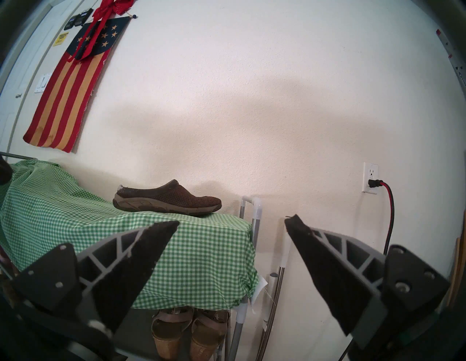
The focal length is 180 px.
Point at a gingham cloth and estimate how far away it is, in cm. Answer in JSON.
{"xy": [204, 268], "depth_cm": 24.9}
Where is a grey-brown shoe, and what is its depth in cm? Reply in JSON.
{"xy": [169, 198], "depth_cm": 39.8}
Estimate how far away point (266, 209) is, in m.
0.587
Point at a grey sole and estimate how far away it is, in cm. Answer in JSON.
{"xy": [138, 203], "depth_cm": 36.9}
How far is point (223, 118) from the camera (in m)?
0.628
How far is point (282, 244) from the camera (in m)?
0.573
